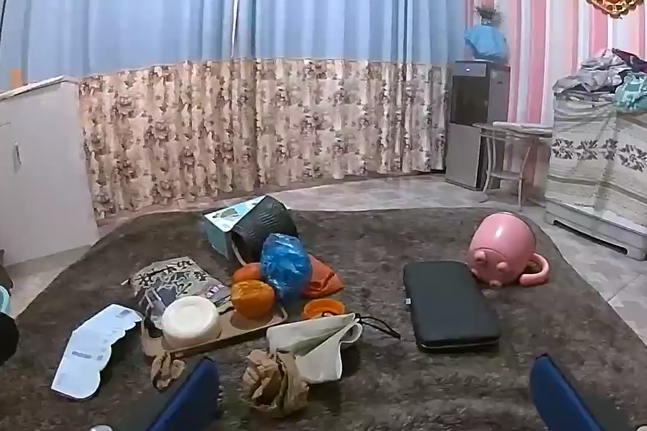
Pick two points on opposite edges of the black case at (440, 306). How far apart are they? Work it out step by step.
True size ≈ 8.2 cm
Edge pixels: (408, 311), (486, 300)
Apparent size = sqrt((486 - 408)^2 + (311 - 300)^2) = 79 px
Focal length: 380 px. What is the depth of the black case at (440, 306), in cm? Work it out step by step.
Depth = focal length * true size / apparent size = 380 * 8.2 / 79 = 39.4 cm
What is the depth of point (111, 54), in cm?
165.0
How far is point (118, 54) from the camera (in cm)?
167.3
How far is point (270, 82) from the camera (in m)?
2.286
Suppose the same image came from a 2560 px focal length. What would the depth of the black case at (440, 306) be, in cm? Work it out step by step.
Depth = focal length * true size / apparent size = 2560 * 8.2 / 79 = 265.7 cm
